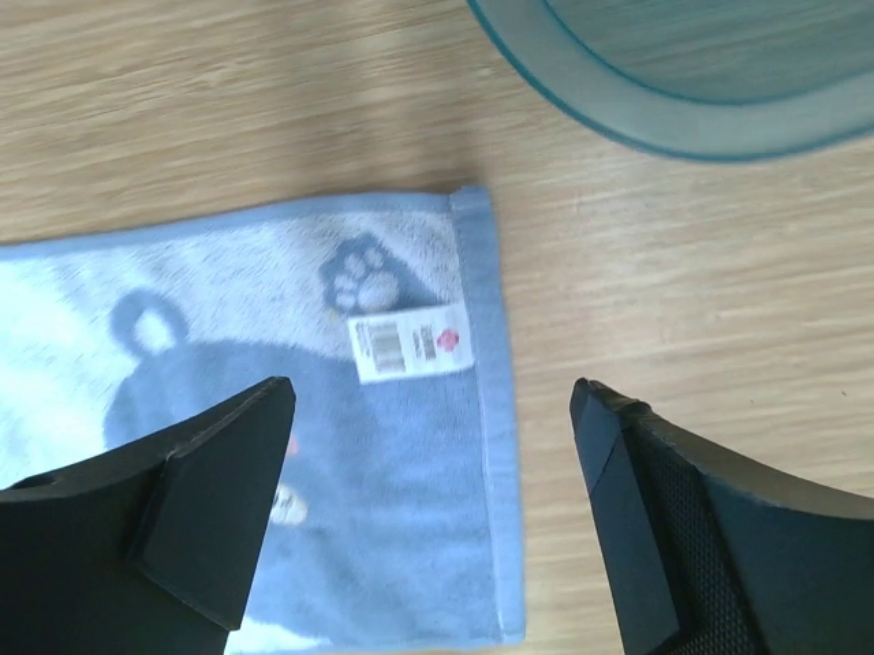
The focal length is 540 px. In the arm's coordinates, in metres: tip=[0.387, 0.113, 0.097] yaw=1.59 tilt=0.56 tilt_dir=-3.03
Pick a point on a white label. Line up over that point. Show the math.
White label: at (417, 341)
Going straight down, the gripper lands at: (443, 307)
Error right in the picture ≈ -0.011 m
Error up in the picture ≈ -0.016 m
Picture right, in the arm's axes = (cos(yaw), sin(yaw)) = (cos(1.59), sin(1.59)) = (-0.019, 1.000)
Picture up, in the arm's axes = (-sin(yaw), cos(yaw)) = (-1.000, -0.019)
Move = error right × picture right + error up × picture up = -0.011 × (-0.019, 1.000) + (-0.016) × (-1.000, -0.019) = (0.016, -0.011) m
Target = tip + move = (0.387, 0.113) + (0.016, -0.011) = (0.403, 0.102) m
Distance to move = √(0.016² + (-0.011)²) = 0.019 m
Lined up to begin with (within 0.02 m)? 0.019 < 0.02, so yes
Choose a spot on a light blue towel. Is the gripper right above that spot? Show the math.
Light blue towel: at (134, 328)
Going straight down, the gripper lands at: (443, 307)
Error right in the picture ≈ -0.138 m
Error up in the picture ≈ -0.012 m
Picture right, in the arm's axes = (cos(yaw), sin(yaw)) = (cos(1.59), sin(1.59)) = (-0.019, 1.000)
Picture up, in the arm's axes = (-sin(yaw), cos(yaw)) = (-1.000, -0.019)
Move = error right × picture right + error up × picture up = -0.138 × (-0.019, 1.000) + (-0.012) × (-1.000, -0.019) = (0.015, -0.138) m
Target = tip + move = (0.387, 0.113) + (0.015, -0.138) = (0.402, -0.025) m
Distance to move = √(0.015² + (-0.138)²) = 0.139 m
Lined up (within 0.02 m)? 0.139 ≥ 0.02, so no
